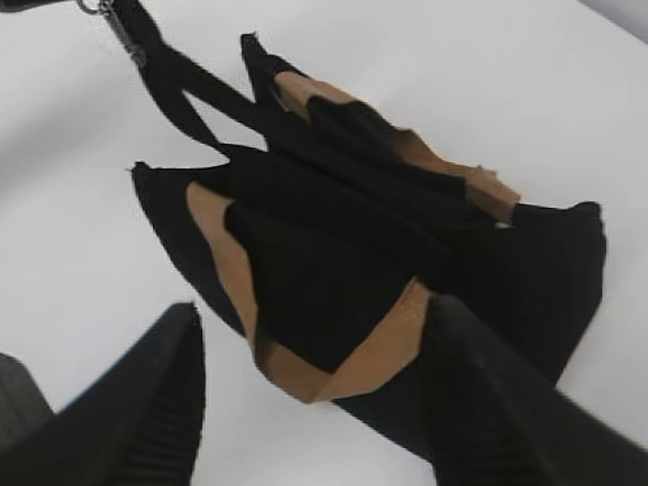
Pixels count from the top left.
The surface at [157, 314] is at a depth of 524 mm.
Between the surface at [446, 401] and the surface at [4, 226], the greater distance from the camera belongs to the surface at [4, 226].
Looking at the surface at [644, 438] and the surface at [621, 81], the camera sits closer to the surface at [644, 438].
Seen from the camera, of the surface at [367, 421] and the surface at [81, 80] the further one is the surface at [81, 80].
The distance separating the surface at [644, 438] and the surface at [157, 314] is roughly 359 mm.
As the crow flies, the surface at [446, 401] to the surface at [81, 80] is 638 mm.
